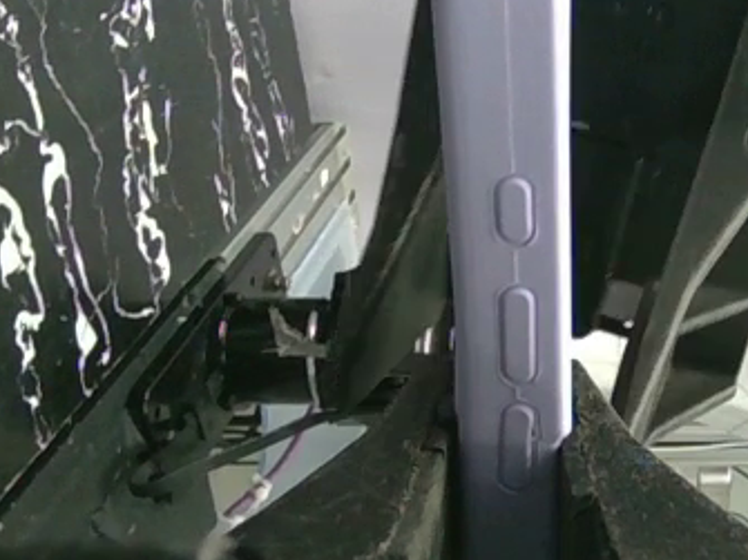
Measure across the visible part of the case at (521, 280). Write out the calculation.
Physical size: about 1.2 cm
Endpoints: (452, 283), (571, 279)
Size in the image = sqrt((571 - 452)^2 + (283 - 279)^2) = 119 px
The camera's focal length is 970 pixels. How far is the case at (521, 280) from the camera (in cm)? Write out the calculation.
Distance = focal length * physical size / size in the image = 970 * 1.2 / 119 = 9.8 cm
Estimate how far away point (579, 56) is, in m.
0.230
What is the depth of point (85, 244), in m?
0.431
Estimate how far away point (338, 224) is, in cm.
79.9
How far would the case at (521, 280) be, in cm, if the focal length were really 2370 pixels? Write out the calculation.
Distance = focal length * physical size / size in the image = 2370 * 1.2 / 119 = 23.9 cm
